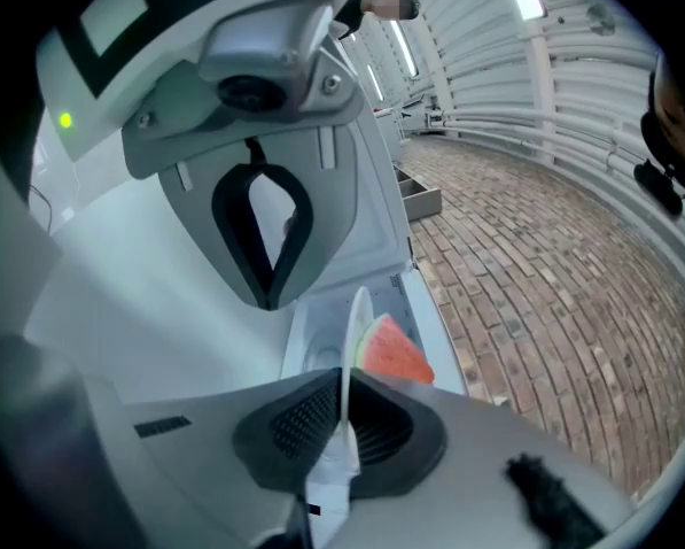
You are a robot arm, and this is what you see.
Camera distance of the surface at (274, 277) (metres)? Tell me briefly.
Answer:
The distance from the camera to the surface at (274, 277) is 0.110 metres.
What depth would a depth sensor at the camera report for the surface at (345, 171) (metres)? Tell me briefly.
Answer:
The surface at (345, 171) sits 0.078 metres from the camera.
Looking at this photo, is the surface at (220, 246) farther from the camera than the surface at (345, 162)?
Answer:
Yes
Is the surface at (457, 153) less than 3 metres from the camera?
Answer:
Yes
